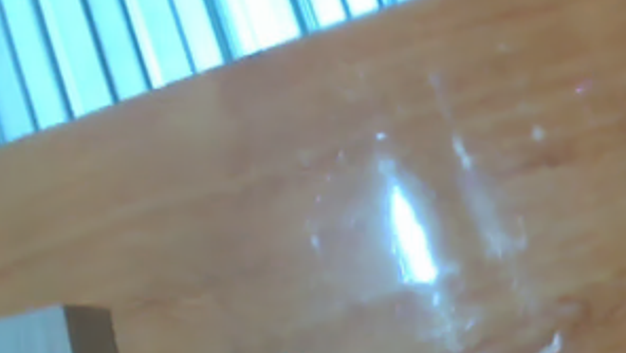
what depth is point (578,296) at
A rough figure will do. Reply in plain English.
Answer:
Roughly 476 millimeters.
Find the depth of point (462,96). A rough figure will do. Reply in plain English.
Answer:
The camera is 506 millimeters from point (462,96).
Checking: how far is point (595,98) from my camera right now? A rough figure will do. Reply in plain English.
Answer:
Looks like 491 millimeters.
